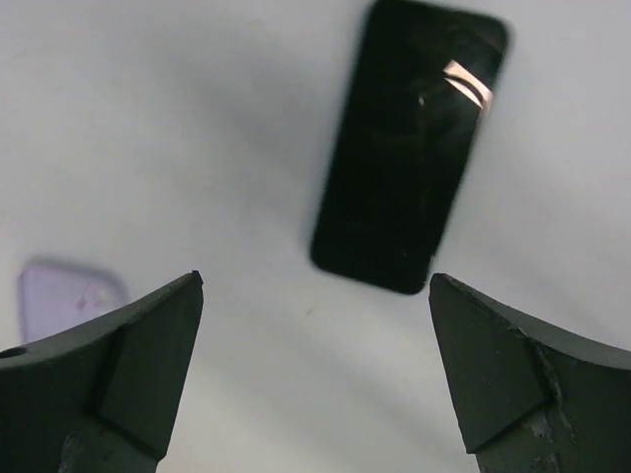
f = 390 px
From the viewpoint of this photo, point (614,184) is 19.8 cm away.
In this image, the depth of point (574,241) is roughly 20.9 cm.
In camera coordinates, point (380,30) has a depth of 18.6 cm.
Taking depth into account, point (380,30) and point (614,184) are 14.3 cm apart.
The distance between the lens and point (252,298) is 24.8 cm.
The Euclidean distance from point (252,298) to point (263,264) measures 2.5 cm.
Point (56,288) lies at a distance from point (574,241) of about 32.7 cm.
